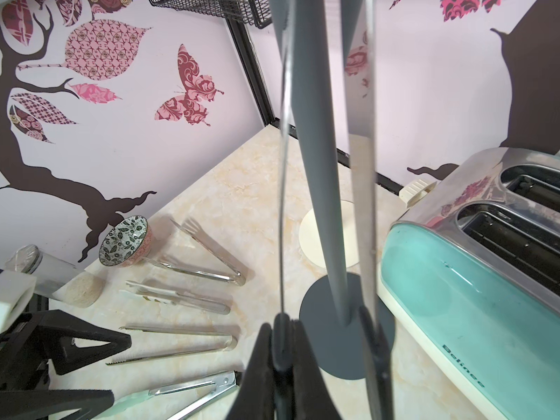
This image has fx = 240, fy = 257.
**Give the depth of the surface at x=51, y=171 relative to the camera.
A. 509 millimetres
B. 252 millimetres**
A.

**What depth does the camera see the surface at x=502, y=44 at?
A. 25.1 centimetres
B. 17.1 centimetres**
A.

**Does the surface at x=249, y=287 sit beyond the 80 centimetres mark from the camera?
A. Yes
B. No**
B.

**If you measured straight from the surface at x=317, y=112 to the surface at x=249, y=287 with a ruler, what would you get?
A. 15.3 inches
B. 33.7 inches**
A.

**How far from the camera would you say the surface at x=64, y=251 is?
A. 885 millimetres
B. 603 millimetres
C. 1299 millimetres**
B.

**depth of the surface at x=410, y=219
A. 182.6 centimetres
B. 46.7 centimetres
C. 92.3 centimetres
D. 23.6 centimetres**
D.

